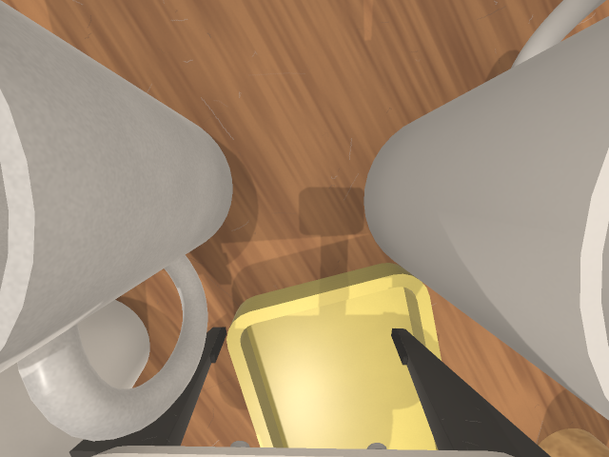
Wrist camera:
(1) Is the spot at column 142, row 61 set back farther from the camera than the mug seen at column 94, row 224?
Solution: Yes.
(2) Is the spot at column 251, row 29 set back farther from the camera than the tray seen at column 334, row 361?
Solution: No.
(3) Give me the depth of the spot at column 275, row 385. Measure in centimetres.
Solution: ~15.4 centimetres.
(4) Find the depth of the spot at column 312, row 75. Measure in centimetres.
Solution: ~13.1 centimetres.
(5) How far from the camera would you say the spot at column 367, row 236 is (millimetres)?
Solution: ~145 millimetres.
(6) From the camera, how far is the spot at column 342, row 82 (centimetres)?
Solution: ~13.2 centimetres.
